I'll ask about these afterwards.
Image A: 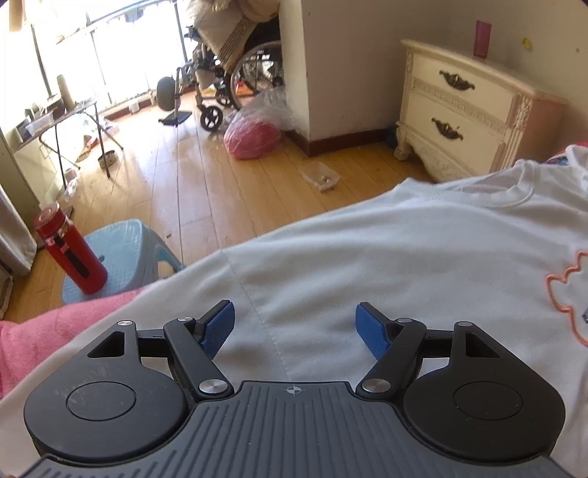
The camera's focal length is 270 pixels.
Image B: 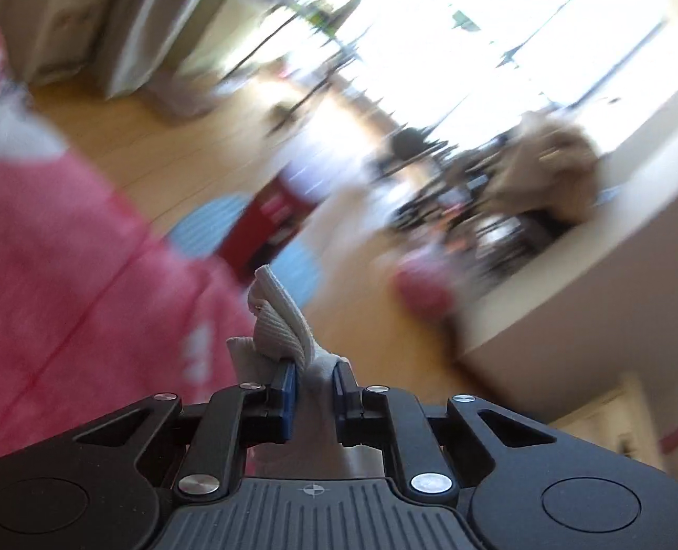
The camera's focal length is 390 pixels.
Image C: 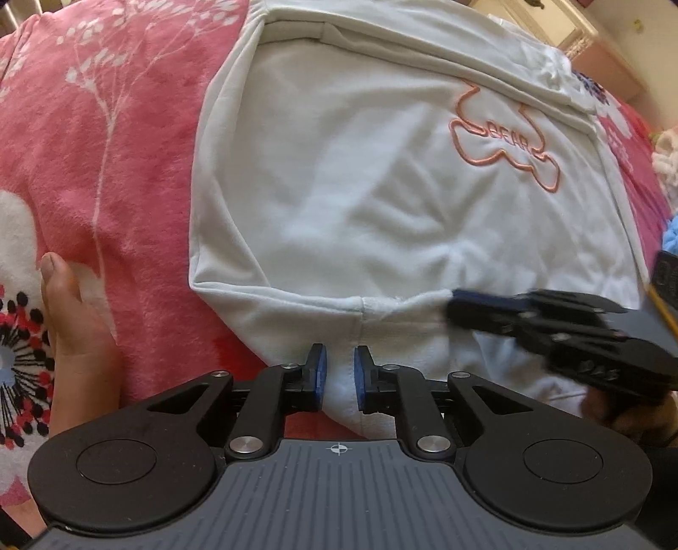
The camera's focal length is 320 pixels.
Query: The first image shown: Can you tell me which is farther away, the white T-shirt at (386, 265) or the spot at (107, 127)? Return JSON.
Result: {"estimate": "spot at (107, 127)"}
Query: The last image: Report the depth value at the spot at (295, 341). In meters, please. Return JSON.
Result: {"estimate_m": 0.157}
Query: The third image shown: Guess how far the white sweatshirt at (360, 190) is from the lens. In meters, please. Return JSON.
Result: {"estimate_m": 0.191}
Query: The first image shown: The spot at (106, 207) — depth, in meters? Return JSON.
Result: {"estimate_m": 1.104}
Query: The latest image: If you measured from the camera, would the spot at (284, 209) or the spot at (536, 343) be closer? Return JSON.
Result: {"estimate": "spot at (536, 343)"}
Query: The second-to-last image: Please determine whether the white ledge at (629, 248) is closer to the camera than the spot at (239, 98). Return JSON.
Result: {"estimate": true}
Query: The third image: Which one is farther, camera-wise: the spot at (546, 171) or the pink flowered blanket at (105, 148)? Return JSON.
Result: {"estimate": "spot at (546, 171)"}
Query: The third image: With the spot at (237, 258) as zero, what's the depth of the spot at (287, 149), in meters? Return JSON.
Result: {"estimate_m": 0.026}
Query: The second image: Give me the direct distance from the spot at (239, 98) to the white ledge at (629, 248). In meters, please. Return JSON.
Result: {"estimate_m": 1.594}
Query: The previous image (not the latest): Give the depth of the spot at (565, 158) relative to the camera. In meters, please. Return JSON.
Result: {"estimate_m": 1.132}
